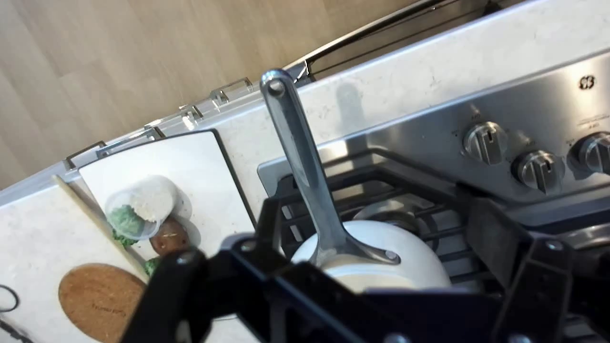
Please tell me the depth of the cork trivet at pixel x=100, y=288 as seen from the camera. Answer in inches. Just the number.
22.6
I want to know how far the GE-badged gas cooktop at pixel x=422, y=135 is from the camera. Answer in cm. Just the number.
40.4
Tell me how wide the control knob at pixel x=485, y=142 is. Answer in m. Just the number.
0.047
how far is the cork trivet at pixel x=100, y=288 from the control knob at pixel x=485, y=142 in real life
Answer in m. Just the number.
0.609
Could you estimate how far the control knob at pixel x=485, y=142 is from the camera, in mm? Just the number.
381
